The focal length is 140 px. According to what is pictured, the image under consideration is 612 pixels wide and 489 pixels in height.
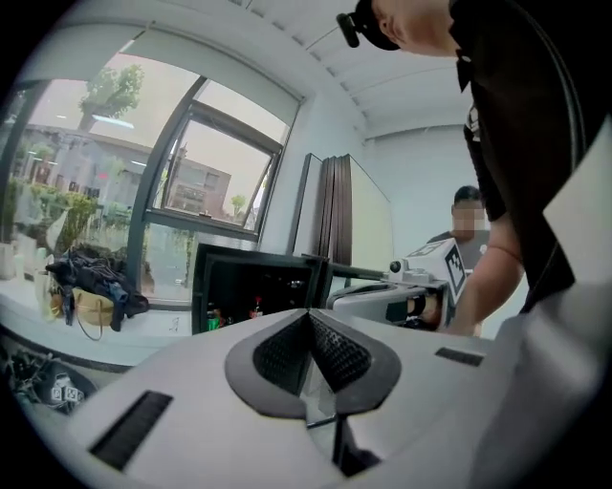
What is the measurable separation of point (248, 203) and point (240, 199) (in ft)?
0.261

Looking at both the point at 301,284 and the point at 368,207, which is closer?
the point at 301,284

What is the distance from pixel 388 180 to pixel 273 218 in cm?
140.4

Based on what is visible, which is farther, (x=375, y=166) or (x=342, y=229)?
(x=375, y=166)

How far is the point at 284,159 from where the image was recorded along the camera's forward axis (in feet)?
3.815

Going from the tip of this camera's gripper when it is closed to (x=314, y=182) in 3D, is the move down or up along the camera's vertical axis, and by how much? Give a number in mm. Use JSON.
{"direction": "up", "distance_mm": 506}

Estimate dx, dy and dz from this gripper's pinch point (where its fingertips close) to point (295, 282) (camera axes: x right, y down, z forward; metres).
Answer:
(-0.049, 0.092, 0.396)

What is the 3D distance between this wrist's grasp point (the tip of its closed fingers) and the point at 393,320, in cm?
8.1

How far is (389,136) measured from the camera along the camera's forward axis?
1504 mm

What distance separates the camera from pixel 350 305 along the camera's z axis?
119 millimetres

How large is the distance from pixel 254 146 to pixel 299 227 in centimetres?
86.8

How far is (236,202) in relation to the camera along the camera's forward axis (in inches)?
44.77

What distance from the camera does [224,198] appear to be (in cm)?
106.0

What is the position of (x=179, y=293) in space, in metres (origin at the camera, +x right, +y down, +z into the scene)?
(-0.971, 0.396, 0.857)

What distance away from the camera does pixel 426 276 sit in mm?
134

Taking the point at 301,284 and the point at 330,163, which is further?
the point at 330,163

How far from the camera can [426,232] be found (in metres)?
1.162

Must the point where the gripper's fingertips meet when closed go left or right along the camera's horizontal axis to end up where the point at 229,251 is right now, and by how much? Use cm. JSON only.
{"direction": "left", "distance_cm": 17.8}

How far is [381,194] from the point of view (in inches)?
49.97

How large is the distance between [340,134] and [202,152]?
1.362 m

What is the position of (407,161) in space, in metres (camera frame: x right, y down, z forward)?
(1.170, -0.929, 1.341)

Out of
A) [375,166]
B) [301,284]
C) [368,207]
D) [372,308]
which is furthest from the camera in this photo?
[375,166]

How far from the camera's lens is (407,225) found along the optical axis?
4.276 feet

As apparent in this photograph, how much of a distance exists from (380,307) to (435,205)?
1624mm

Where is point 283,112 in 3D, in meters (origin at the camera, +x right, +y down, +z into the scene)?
(-0.217, -1.229, 1.081)

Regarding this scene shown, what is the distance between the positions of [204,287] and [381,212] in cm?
134.4

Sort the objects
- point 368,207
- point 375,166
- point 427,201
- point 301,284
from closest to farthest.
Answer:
1. point 301,284
2. point 368,207
3. point 427,201
4. point 375,166
